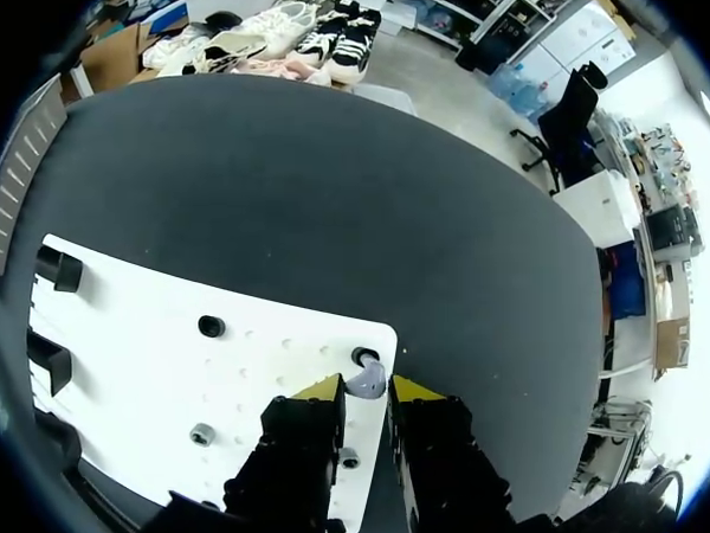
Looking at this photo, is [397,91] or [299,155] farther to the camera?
[397,91]

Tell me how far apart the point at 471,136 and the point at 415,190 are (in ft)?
5.510

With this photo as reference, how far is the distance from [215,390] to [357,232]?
0.123 m

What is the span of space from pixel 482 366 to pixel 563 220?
9.79 inches

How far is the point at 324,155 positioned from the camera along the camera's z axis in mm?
162

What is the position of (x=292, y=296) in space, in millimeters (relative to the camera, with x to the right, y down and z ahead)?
(-35, 16, 135)

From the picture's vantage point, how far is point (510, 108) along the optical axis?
1825mm

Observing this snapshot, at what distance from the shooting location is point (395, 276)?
155 mm

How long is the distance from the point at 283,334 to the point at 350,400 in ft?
0.167

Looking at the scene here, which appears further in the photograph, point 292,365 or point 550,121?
point 550,121

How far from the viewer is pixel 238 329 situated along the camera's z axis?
0.376 feet

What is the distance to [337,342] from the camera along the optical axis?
0.127 metres

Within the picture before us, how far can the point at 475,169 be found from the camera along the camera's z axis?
8.03 inches

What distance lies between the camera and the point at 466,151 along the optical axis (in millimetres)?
208

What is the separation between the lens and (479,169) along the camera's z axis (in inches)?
8.12

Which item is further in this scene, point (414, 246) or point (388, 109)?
point (388, 109)

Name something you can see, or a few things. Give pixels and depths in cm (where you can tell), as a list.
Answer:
- board (149, 364)
- lavender earbud (366, 379): 9.0 cm

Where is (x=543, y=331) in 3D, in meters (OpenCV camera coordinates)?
(0.183, 0.060, 0.186)
